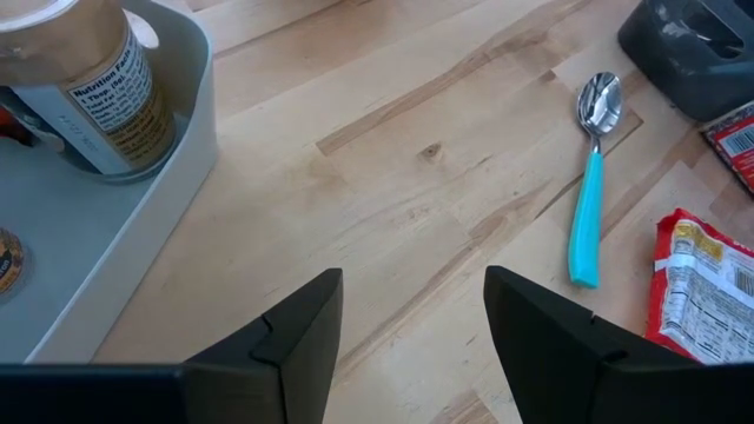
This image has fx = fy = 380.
### How far away from the fingertips is the labelled can at (74,64)?
[1] 14.1 centimeters
[2] 30.3 centimeters
[3] 6.5 centimeters
[1] 14.1 centimeters

